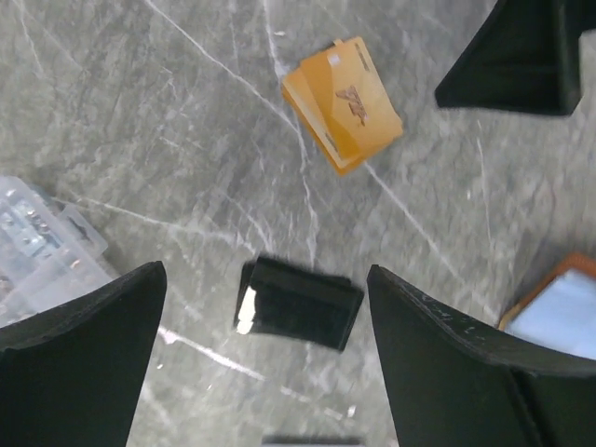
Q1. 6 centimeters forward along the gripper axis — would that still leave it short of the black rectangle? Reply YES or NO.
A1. YES

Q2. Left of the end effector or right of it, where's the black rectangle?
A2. right

